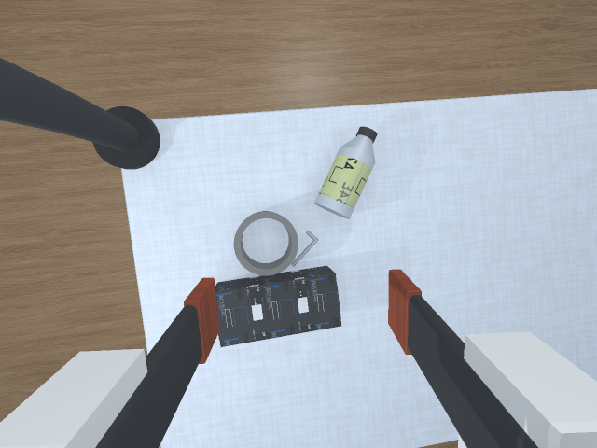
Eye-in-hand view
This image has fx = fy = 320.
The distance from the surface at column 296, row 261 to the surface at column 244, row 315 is 12 cm.
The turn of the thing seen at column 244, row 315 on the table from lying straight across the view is 7 degrees.
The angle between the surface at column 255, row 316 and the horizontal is 0 degrees.
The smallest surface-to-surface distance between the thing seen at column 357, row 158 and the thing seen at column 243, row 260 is 5 cm.
